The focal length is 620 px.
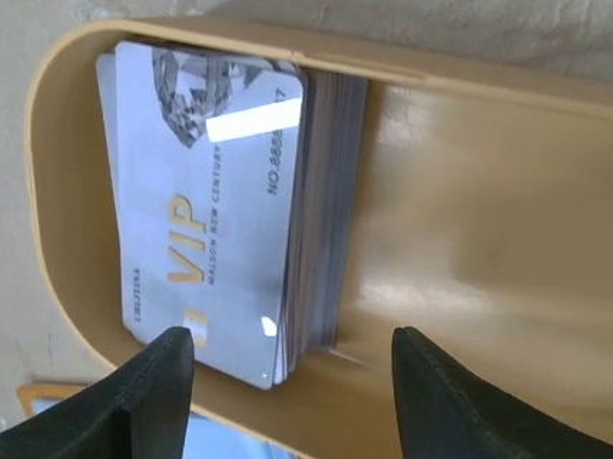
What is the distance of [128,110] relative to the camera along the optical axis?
0.532 ft

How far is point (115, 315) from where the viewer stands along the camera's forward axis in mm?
194

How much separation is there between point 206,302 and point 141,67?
64 mm

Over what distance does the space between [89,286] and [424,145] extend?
0.355 ft

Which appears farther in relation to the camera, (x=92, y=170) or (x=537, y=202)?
(x=92, y=170)

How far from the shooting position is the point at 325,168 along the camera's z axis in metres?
0.156

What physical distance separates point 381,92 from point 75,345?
17.3cm

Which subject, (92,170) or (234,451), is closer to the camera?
(92,170)

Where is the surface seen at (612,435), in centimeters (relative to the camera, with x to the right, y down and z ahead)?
(8.0, 5.4, 15.8)

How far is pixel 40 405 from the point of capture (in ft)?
0.899

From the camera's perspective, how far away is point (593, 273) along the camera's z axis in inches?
5.92

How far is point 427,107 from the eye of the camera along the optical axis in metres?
0.160

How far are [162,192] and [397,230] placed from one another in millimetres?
65

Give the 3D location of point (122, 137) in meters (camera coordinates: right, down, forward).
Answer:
(-0.049, -0.024, 0.166)

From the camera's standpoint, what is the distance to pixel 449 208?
0.164 metres

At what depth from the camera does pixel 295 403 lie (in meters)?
0.174

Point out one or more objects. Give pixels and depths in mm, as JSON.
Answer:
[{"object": "tray", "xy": [596, 239], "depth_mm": 148}]
